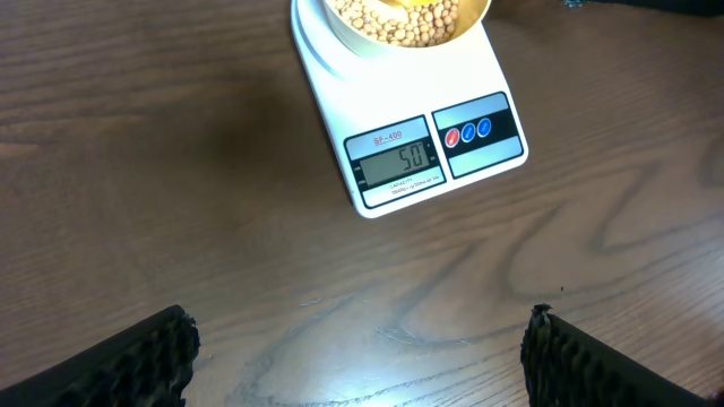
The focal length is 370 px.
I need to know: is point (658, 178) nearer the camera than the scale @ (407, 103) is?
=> No
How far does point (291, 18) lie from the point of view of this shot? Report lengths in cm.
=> About 28.0 centimetres.
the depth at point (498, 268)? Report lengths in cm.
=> The depth is 29.6 centimetres.
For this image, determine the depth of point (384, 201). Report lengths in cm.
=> About 27.3 centimetres.
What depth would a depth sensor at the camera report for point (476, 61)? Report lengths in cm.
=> About 29.5 centimetres from the camera.
